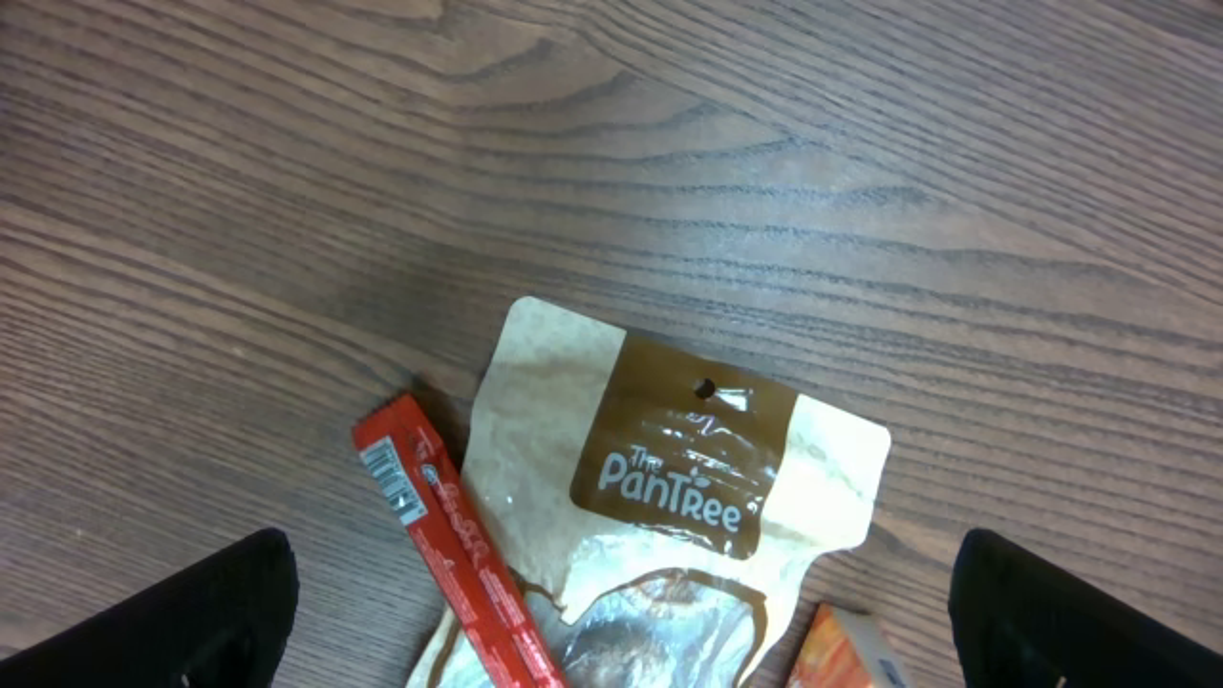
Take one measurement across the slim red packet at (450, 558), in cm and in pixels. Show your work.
Physical size ~ 2.4 cm
Endpoints: (431, 570), (487, 537)
Size in the image = sqrt((487 - 431)**2 + (570 - 537)**2) = 65 px
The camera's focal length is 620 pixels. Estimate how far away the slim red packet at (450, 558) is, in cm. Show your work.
Depth = focal length * physical size / size in the image = 620 * 2.4 / 65 = 22.9 cm
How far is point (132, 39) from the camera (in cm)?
21.6
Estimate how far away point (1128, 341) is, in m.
0.238
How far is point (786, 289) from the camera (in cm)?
23.3
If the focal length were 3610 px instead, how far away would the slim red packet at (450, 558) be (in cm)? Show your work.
Depth = focal length * physical size / size in the image = 3610 * 2.4 / 65 = 133.3 cm
